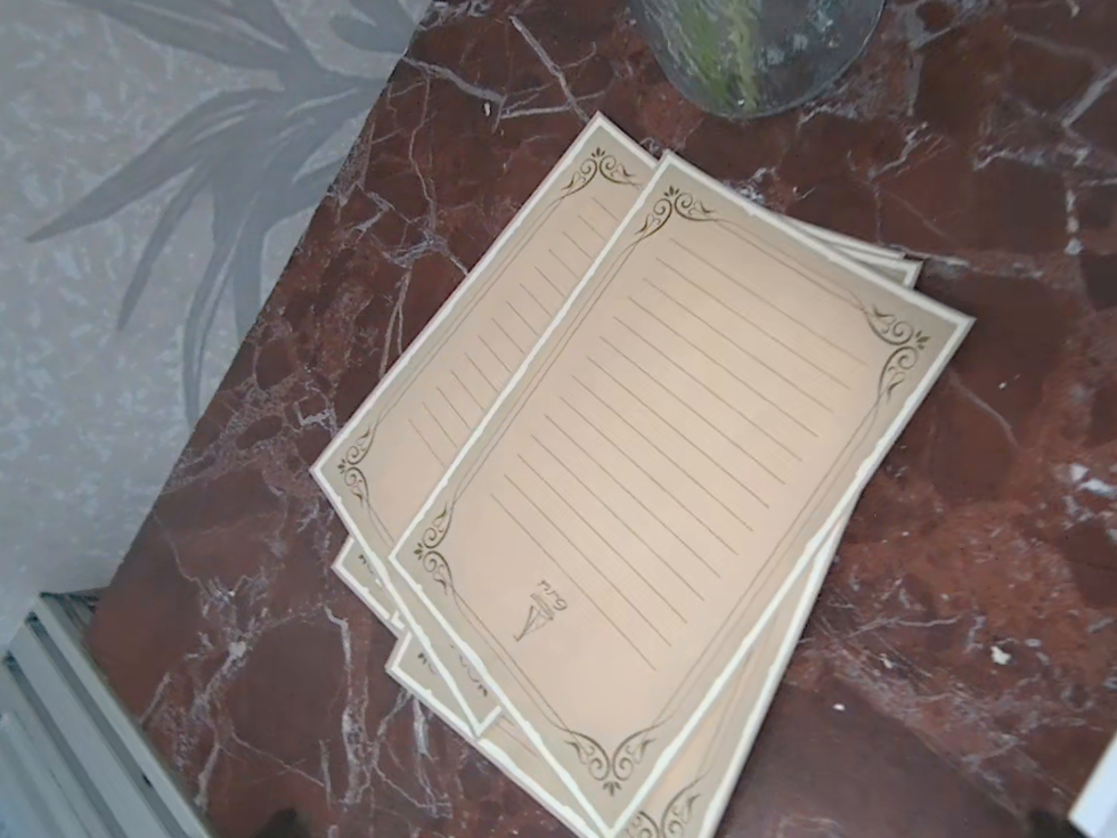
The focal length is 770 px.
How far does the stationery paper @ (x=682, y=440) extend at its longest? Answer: approximately 10.0 in
